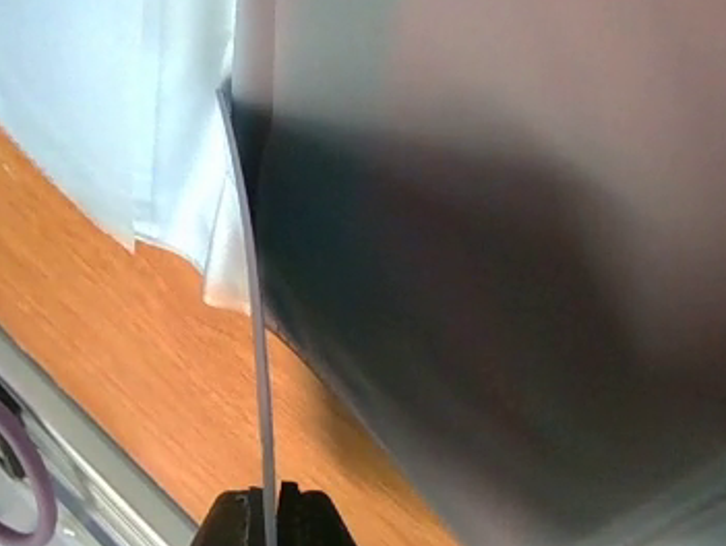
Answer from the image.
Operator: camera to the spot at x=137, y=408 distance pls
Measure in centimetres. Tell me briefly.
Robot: 20.2 centimetres from the camera.
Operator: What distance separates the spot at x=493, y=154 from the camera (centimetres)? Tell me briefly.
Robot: Approximately 6.6 centimetres.
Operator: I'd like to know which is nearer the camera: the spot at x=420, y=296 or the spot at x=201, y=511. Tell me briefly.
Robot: Going with the spot at x=420, y=296.
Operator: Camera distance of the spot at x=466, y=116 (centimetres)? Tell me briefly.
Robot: Its depth is about 6.5 centimetres.
